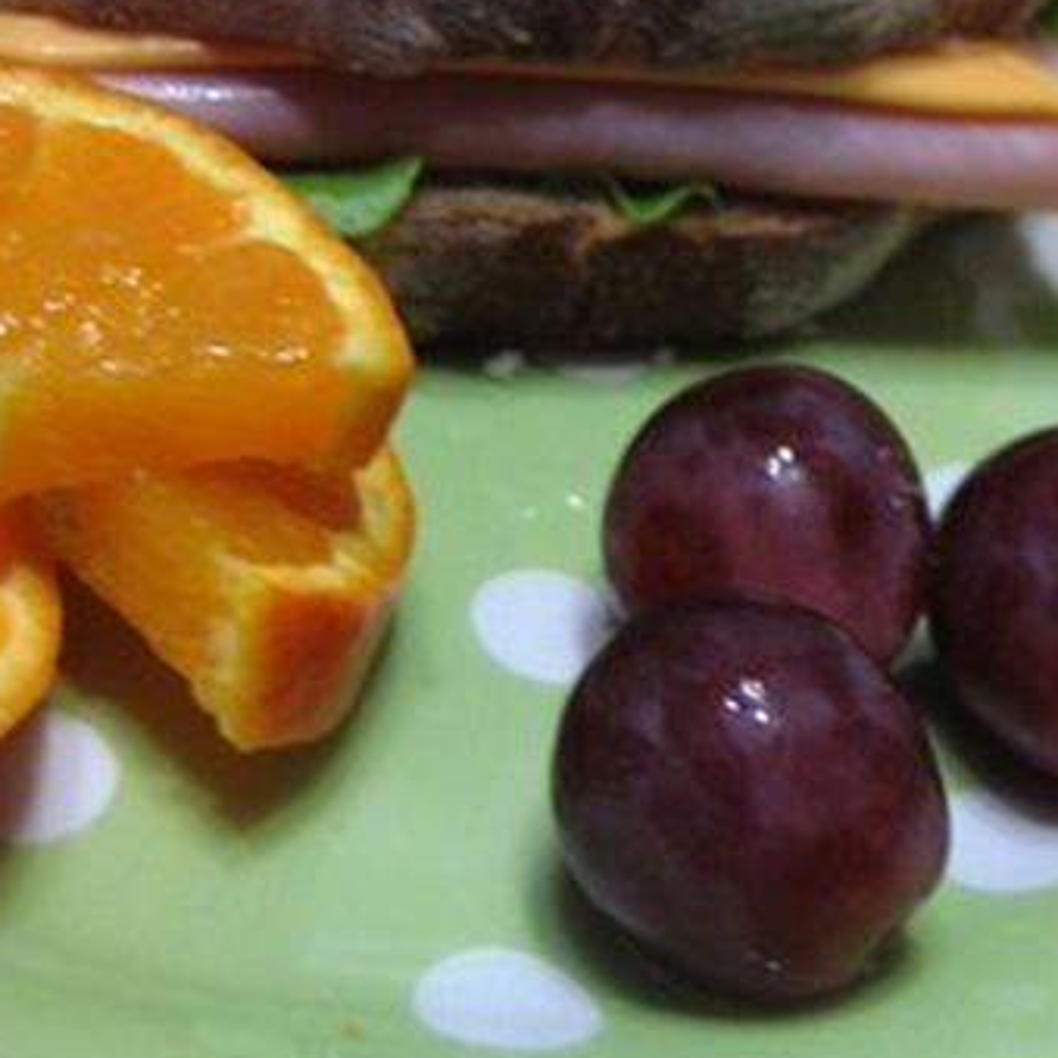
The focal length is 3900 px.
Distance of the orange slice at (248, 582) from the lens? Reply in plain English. 24.9 cm from the camera.
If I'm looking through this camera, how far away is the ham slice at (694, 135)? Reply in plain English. It's roughly 30.3 cm from the lens.
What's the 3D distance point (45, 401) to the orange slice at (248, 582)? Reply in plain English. It comes to 1.7 cm.
